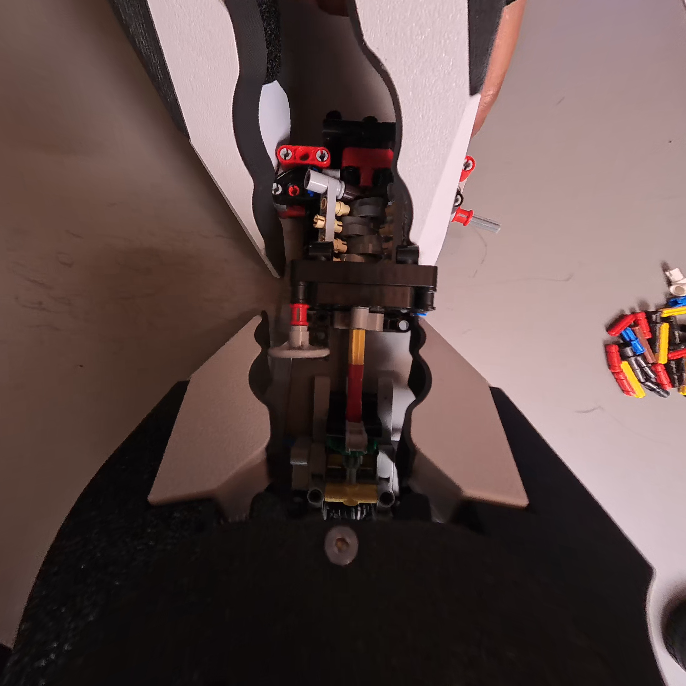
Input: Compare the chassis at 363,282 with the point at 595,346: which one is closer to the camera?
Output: the chassis at 363,282
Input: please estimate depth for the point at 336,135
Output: 12.3 cm
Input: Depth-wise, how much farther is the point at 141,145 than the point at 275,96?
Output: 2.4 cm
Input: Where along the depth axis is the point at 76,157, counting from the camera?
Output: 14.5 cm
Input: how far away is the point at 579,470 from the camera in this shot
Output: 16.7 cm
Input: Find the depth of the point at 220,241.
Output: 15.1 cm
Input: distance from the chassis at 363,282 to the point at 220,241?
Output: 9.1 cm
